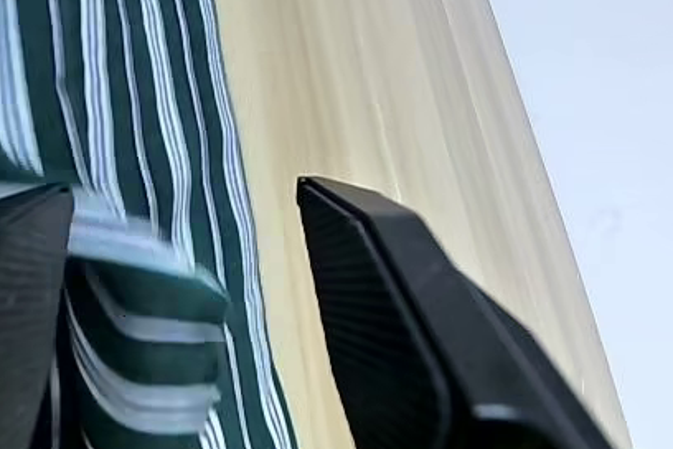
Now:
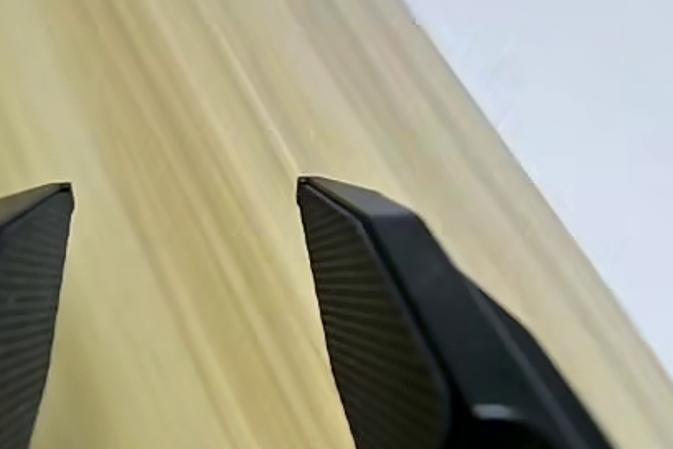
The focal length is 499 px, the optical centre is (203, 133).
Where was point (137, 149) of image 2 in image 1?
[304, 150]
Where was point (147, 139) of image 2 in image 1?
[312, 145]
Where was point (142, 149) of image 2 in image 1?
[307, 151]
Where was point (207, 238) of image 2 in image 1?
hidden
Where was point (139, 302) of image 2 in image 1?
[282, 267]
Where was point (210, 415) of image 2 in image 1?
[313, 373]
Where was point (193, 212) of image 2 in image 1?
hidden
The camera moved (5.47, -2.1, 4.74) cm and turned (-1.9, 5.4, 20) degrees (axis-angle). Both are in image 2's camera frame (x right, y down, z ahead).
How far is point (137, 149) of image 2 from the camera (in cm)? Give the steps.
Match in image 1: (304, 150)
Lens distortion: small
Without the rotation = (304, 150) rotated by (1.9, -5.4, -20) degrees = (254, 107)
Disparity in x = 254 − 137 = 117 px
Pixels from centre = 254 − 203 = 51 px
Depth = (focal length × move right − pixels from centre × move ahead) / disparity = (499 × 5.47 − 51 × 4.74) / 117 = (2729.53 − 241.74) / 117 = 2487.79 / 117 = 21.3 cm
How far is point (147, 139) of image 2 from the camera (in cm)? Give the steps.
Match in image 1: (312, 145)
Lens distortion: small
Without the rotation = (312, 145) rotated by (1.9, -5.4, -20) degrees = (259, 99)
Disparity in x = 259 − 147 = 112 px
Pixels from centre = 259 − 203 = 56 px
Depth = (focal length × move right − pixels from centre × move ahead) / disparity = (499 × 5.47 − 56 × 4.74) / 112 = (2729.53 − 265.44) / 112 = 2464.09 / 112 = 22.0 cm
